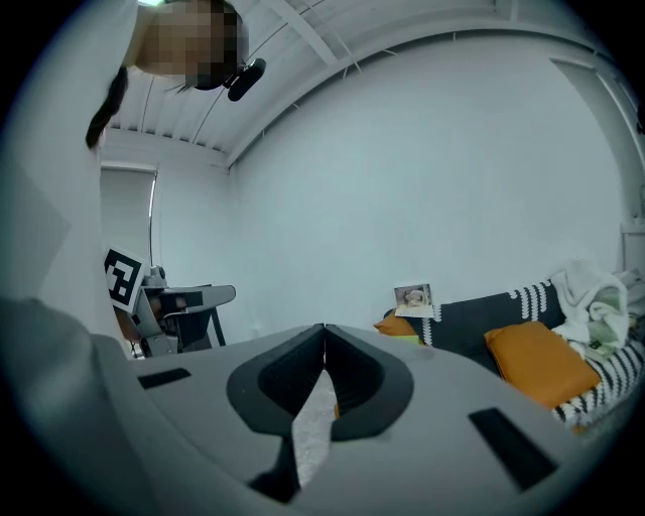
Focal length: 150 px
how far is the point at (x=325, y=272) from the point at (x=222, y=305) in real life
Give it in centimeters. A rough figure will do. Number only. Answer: 132
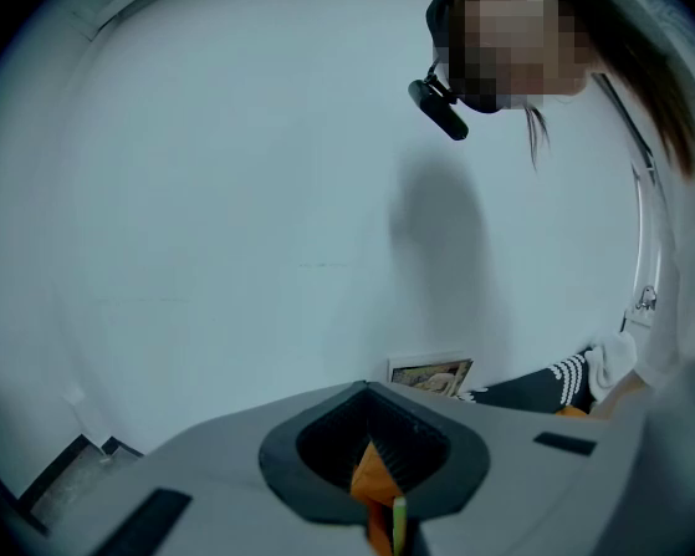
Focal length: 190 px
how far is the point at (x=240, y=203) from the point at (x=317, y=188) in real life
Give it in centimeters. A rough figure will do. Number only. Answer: 16
